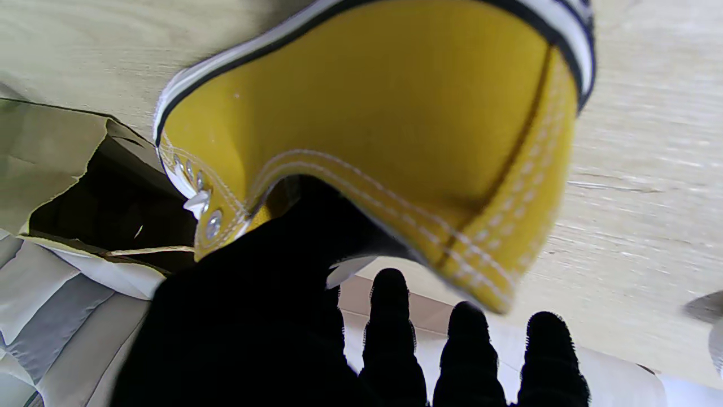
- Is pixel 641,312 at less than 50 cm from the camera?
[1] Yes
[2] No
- [1] Yes
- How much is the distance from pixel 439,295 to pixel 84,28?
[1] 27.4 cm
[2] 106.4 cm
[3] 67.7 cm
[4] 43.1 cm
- [4] 43.1 cm
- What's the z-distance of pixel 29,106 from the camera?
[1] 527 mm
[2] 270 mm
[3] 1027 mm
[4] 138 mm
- [2] 270 mm
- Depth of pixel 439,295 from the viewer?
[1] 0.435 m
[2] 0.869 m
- [1] 0.435 m
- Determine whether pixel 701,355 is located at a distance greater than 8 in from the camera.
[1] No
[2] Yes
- [2] Yes
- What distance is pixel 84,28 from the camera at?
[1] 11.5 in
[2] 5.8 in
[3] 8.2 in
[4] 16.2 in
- [2] 5.8 in
